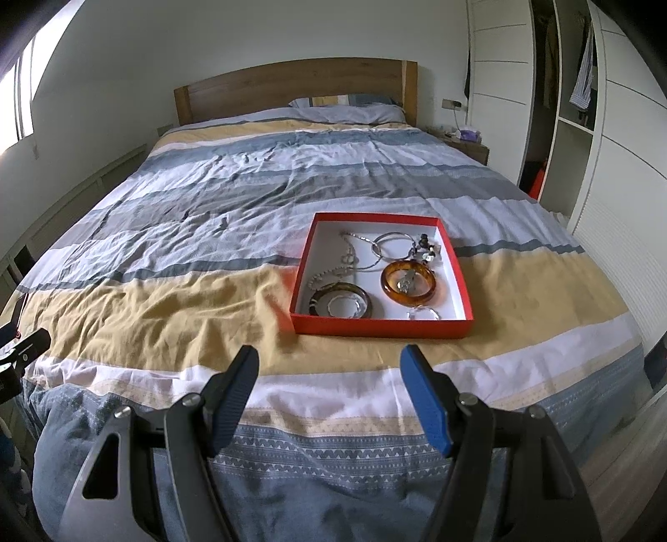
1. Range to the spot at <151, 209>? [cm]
about 58.4 cm
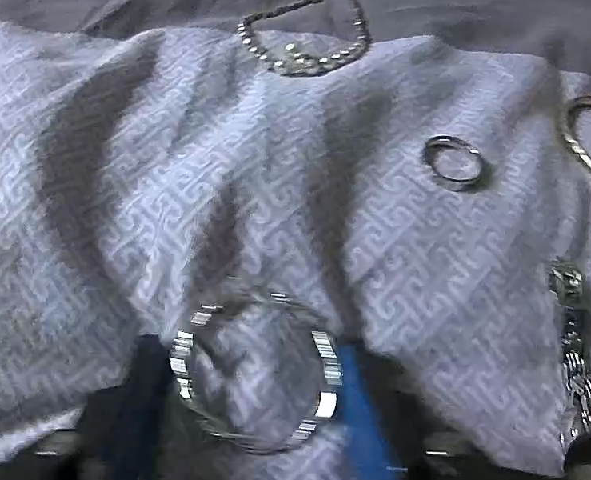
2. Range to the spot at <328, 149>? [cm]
about 14.6 cm
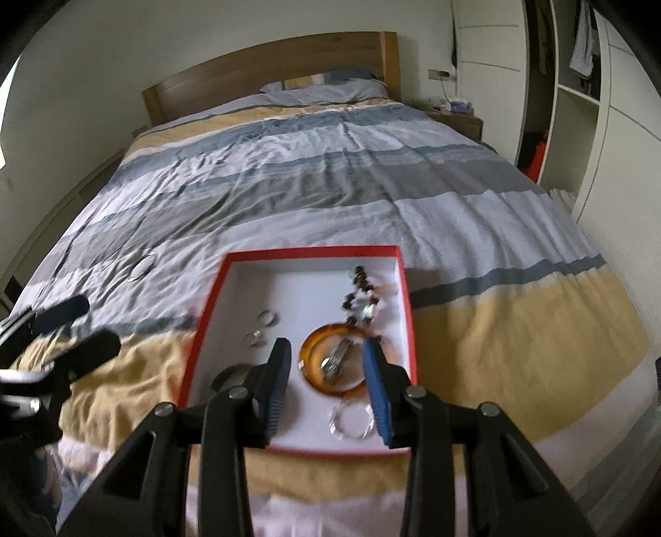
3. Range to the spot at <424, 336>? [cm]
about 23.2 cm
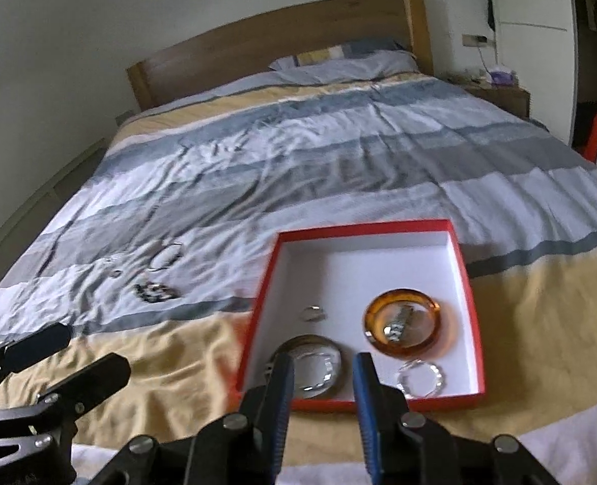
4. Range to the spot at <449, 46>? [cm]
about 149.9 cm
